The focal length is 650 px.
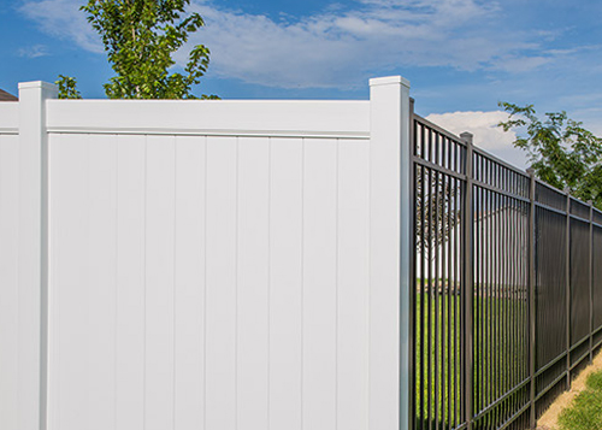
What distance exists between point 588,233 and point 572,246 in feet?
5.02

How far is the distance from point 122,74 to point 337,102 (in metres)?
6.36

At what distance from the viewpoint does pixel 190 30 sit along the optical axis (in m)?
9.50

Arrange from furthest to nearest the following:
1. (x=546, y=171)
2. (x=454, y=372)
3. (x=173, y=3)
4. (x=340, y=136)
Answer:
(x=546, y=171) → (x=173, y=3) → (x=454, y=372) → (x=340, y=136)

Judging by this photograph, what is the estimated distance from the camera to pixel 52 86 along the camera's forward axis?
4.30 meters

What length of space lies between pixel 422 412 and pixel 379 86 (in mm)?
1716

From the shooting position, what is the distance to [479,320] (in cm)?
448

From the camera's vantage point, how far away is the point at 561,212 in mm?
7519

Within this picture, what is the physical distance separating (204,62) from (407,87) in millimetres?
6515

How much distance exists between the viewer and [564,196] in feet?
25.7

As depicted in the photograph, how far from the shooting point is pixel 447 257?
391cm

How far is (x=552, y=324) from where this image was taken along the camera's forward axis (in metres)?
6.78

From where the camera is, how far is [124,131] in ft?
13.2

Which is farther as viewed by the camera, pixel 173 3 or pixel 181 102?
pixel 173 3

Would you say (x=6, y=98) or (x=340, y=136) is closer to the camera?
(x=340, y=136)

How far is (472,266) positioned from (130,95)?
6.18 m

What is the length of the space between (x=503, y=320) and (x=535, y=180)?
1.75 m

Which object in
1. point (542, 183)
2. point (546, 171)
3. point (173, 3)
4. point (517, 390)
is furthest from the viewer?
point (546, 171)

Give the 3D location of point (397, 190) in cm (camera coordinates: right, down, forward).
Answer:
(49, -12, 323)

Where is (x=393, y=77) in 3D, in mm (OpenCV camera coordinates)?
(462, -688, 3225)

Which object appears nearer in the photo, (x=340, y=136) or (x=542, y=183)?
(x=340, y=136)

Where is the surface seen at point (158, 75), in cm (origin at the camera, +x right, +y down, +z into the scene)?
(-191, -188, 872)

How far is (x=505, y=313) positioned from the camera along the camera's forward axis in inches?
200
